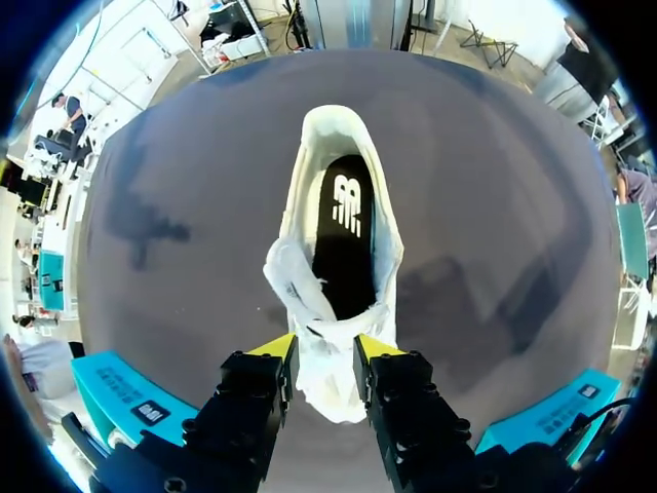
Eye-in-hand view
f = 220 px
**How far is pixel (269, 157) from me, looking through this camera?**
10 in or so.

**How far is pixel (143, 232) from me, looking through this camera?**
11 in or so.

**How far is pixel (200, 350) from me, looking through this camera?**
10 in or so.

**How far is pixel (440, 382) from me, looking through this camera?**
8 in or so.

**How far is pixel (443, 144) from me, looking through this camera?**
9 in or so.

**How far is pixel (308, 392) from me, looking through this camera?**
6 in or so.

